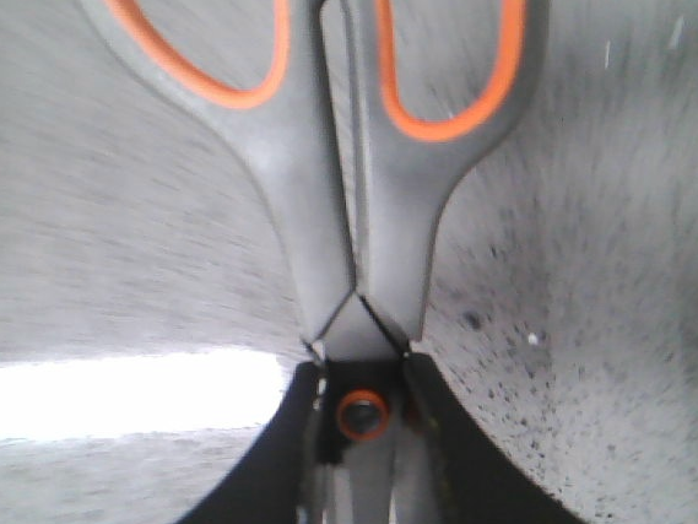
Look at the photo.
Prompt: How far away from the viewer does the speckled grey desk at pixel (x=595, y=329) sit?
[A] 425 mm
[B] 232 mm
[C] 127 mm
[D] 69 mm
Response: B

Prompt: So how far away from us is the point at (x=496, y=184) in this picture?
[A] 129 mm
[B] 231 mm
[C] 412 mm
[D] 72 mm
Response: B

Prompt: Depth estimate for the point at (x=433, y=296), please.
[A] 131 mm
[B] 233 mm
Response: B

Prompt: Could you estimate how far the point at (x=546, y=58) is from the camera?
[A] 106 mm
[B] 230 mm
Response: B

